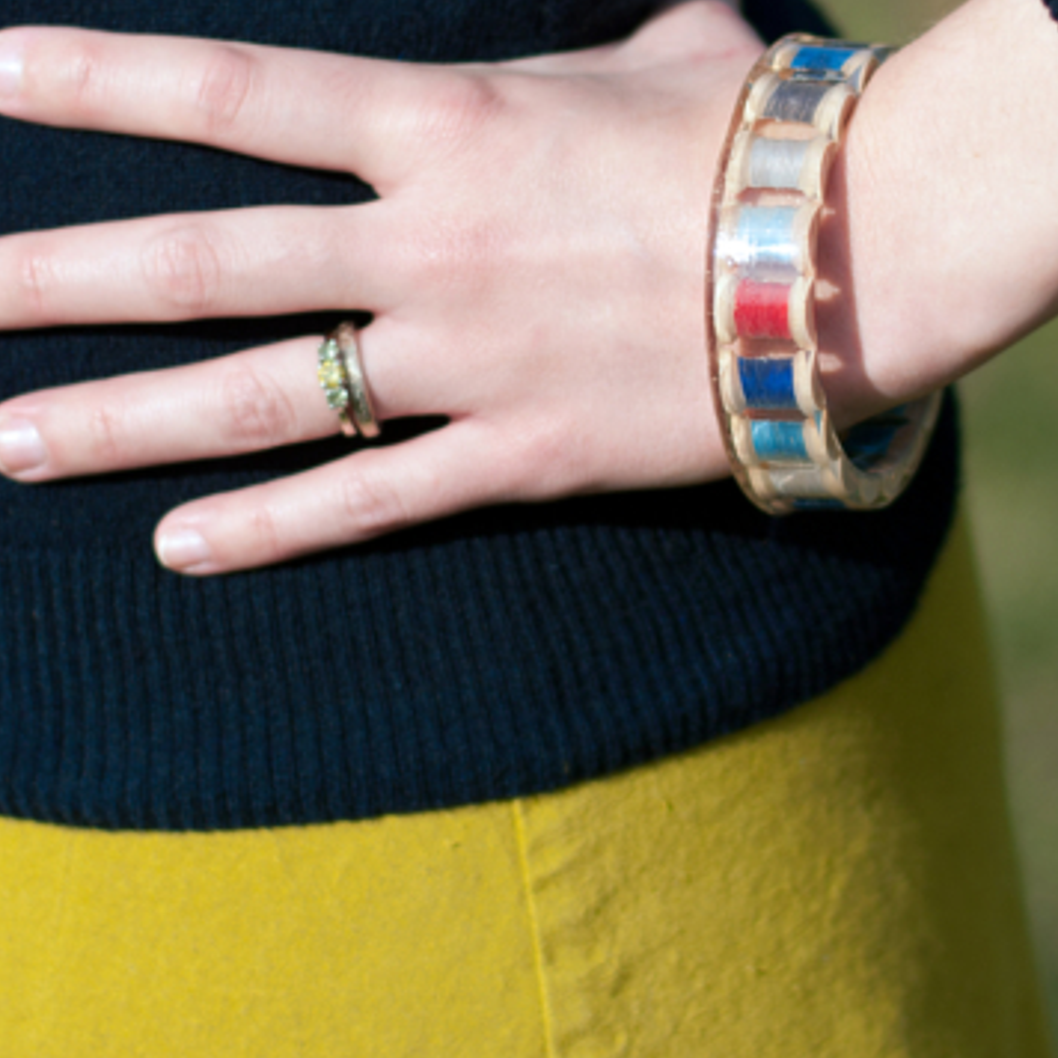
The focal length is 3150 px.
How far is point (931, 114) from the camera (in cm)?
53.8
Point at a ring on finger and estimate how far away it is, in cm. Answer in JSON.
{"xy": [346, 381], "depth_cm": 53.2}
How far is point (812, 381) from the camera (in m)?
0.53
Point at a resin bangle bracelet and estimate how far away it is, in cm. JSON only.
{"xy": [789, 289], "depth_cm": 52.5}
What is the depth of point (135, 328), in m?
0.54
